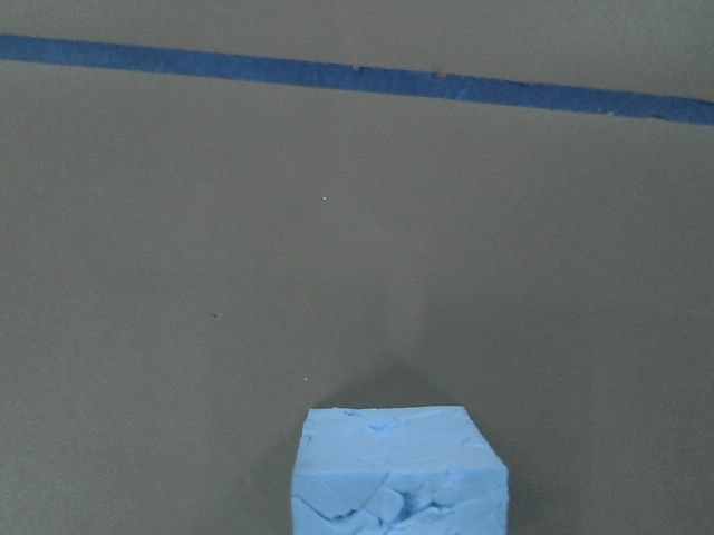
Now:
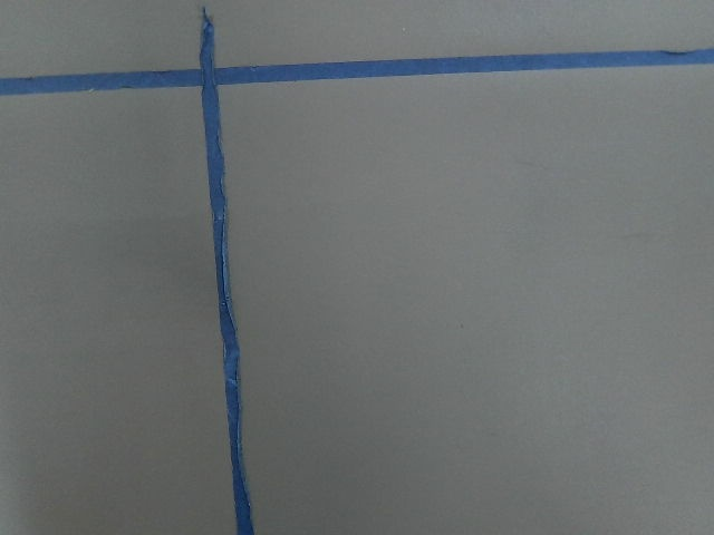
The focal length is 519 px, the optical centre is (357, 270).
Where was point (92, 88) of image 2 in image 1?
[610, 112]
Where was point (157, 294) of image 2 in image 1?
[647, 425]
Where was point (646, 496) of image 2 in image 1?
out of view
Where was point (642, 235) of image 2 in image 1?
out of view
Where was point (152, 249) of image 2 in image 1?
[651, 358]
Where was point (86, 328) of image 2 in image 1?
[542, 456]
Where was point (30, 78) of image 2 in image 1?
[526, 84]
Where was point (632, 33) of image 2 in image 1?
out of view
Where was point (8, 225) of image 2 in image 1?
[460, 291]
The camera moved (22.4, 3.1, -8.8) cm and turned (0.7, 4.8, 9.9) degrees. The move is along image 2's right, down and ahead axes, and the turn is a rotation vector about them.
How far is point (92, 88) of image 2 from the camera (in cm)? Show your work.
Same point in image 1: (610, 112)
Lens distortion: small
With the camera's turn undone = (610, 112) rotated by (-0.7, -4.8, -9.9) degrees = (529, 88)
Parallax in x = 529 - 92 = 437 px
Pixels from centre = 529 - 357 = 172 px
Depth = (focal length * move right - pixels from centre * move ahead) / parallax = (519 * 22.4 - 172 * (-8.8)) / 437 = (11625.6 - (-1513.6)) / 437 = 13139.2 / 437 = 30.1 cm
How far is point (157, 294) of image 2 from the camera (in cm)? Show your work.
Same point in image 1: (647, 425)
Lens distortion: small
With the camera's turn undone = (647, 425) rotated by (-0.7, -4.8, -9.9) degrees = (615, 379)
Parallax in x = 615 - 157 = 458 px
Pixels from centre = 615 - 357 = 258 px
Depth = (focal length * move right - pixels from centre * move ahead) / parallax = (519 * 22.4 - 258 * (-8.8)) / 458 = (11625.6 - (-2270.4)) / 458 = 13896 / 458 = 30.3 cm
